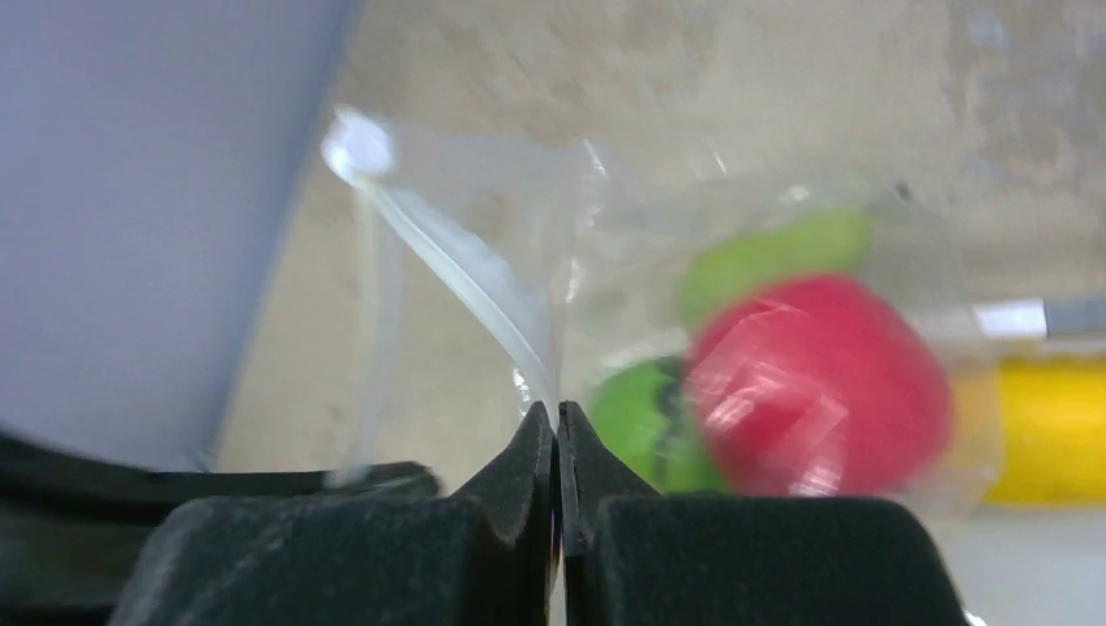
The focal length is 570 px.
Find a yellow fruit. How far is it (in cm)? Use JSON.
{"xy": [1050, 391], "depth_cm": 19.6}
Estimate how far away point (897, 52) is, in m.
0.297
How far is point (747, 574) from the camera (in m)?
0.032
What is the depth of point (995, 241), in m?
0.262
